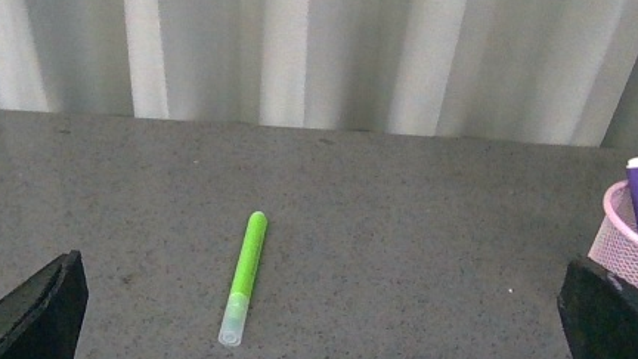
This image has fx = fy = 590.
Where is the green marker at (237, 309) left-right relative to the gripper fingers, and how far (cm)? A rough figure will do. left 3
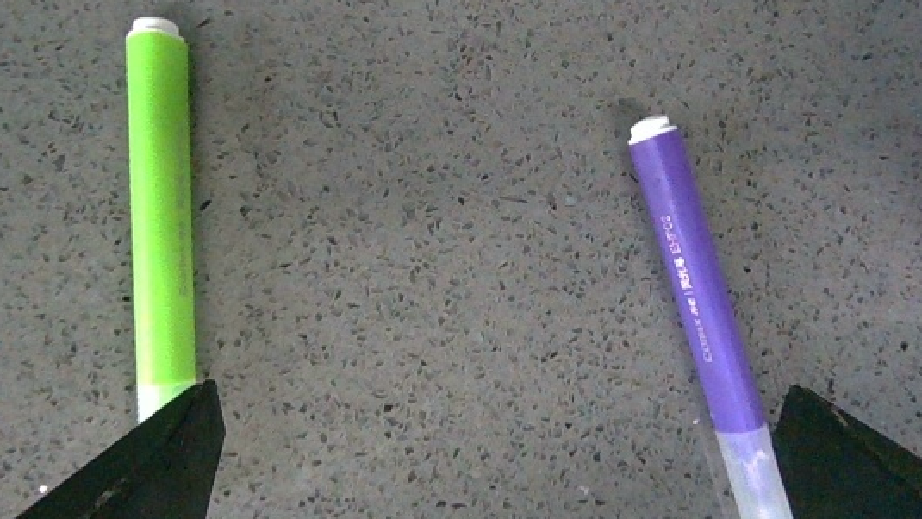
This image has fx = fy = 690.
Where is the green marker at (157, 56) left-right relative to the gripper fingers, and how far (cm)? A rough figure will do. left 8
